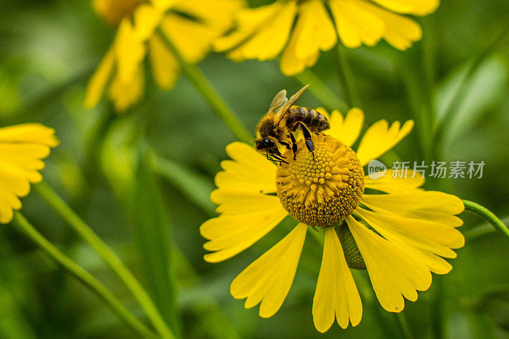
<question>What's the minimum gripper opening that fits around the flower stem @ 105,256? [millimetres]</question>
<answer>2</answer>
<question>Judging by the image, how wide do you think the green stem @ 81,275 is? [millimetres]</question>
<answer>2</answer>
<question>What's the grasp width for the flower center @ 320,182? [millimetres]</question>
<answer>15</answer>
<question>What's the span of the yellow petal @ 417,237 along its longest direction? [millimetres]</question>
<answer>18</answer>
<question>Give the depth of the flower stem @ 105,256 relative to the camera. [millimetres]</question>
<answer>163</answer>
